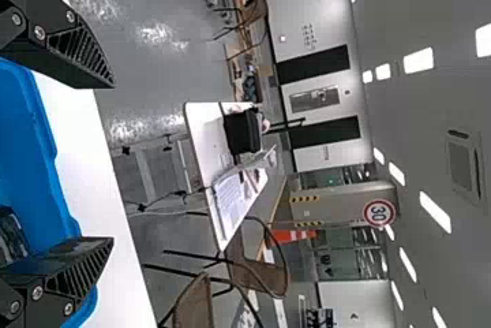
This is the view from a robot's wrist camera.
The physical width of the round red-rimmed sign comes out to 0.48 m.
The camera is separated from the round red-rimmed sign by 4.50 m.
